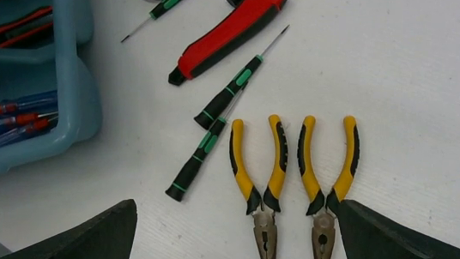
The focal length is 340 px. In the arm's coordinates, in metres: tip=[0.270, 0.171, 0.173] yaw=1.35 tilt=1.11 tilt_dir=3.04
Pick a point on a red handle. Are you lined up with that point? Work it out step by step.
Red handle: at (263, 3)
Spot straight below the gripper: (284, 226)
Offset right in the image ≈ -0.009 m
Offset up in the image ≈ 0.232 m
Image right, in the arm's axes = (cos(yaw), sin(yaw)) = (cos(1.35), sin(1.35)) = (0.219, 0.976)
Image up, in the arm's axes = (-sin(yaw), cos(yaw)) = (-0.976, 0.219)
Move = offset right × image right + offset up × image up = -0.009 × (0.219, 0.976) + 0.232 × (-0.976, 0.219) = (-0.228, 0.042) m
New position = tip + move = (0.270, 0.171) + (-0.228, 0.042) = (0.042, 0.213) m
Length of the move = √((-0.228)² + 0.042²) = 0.232 m
Lined up (within 0.02 m)? 0.232 ≥ 0.02, so no
